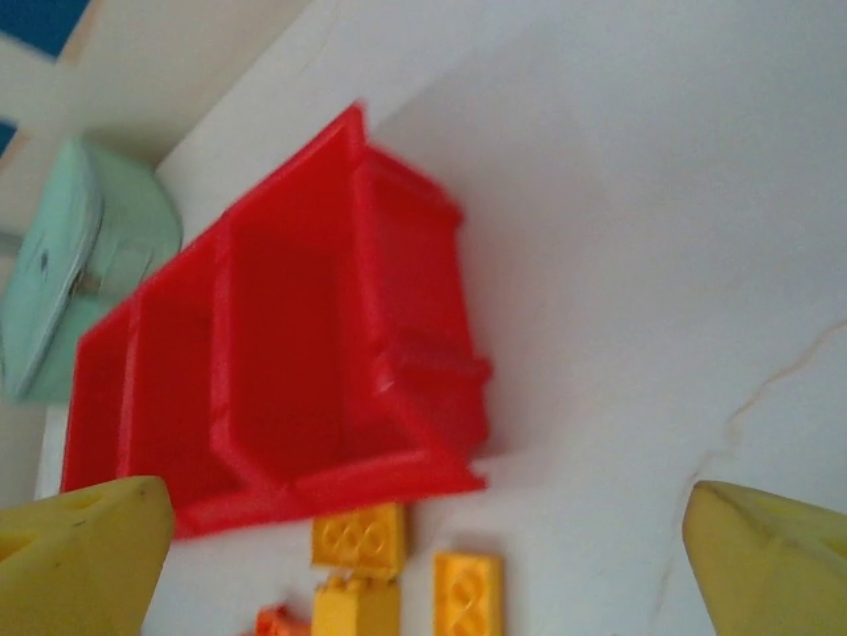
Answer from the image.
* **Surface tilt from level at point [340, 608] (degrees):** 1
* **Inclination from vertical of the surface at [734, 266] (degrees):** 90
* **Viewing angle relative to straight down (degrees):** 43
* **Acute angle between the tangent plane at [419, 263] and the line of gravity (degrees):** 3
